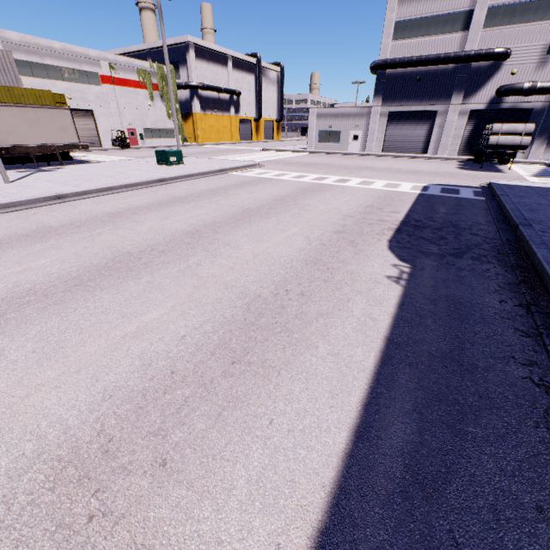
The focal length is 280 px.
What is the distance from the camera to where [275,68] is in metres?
65.4

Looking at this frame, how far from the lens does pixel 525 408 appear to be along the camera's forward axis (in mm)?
2979

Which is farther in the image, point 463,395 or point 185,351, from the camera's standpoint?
point 185,351

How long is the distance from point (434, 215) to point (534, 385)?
7.87 metres

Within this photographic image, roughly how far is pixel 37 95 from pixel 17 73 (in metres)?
2.82

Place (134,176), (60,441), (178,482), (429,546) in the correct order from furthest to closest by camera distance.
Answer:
(134,176)
(60,441)
(178,482)
(429,546)

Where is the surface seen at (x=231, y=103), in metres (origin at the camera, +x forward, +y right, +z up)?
(56.44, -8.91, 35.19)

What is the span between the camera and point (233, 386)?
320 centimetres

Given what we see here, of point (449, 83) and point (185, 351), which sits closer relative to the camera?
point (185, 351)

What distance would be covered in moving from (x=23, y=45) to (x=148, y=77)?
49.2 feet

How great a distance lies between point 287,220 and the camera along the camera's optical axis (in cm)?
909

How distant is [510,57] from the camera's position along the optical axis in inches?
1001

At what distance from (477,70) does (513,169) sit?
12.4 meters

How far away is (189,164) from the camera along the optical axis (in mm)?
20719

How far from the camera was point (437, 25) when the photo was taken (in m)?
27.1

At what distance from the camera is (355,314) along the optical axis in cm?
446

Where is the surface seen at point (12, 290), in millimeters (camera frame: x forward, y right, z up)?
(5012, -4785, -290)

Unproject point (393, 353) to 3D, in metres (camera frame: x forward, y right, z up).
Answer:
(3.70, 1.59, -1.06)

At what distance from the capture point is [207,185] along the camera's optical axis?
1466 cm

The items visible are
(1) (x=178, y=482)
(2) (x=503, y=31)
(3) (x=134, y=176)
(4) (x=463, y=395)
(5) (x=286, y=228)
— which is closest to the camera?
(1) (x=178, y=482)

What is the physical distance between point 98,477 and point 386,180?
18.0 metres

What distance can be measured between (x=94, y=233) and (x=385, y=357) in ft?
26.6

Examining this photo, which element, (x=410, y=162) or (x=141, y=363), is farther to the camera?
(x=410, y=162)
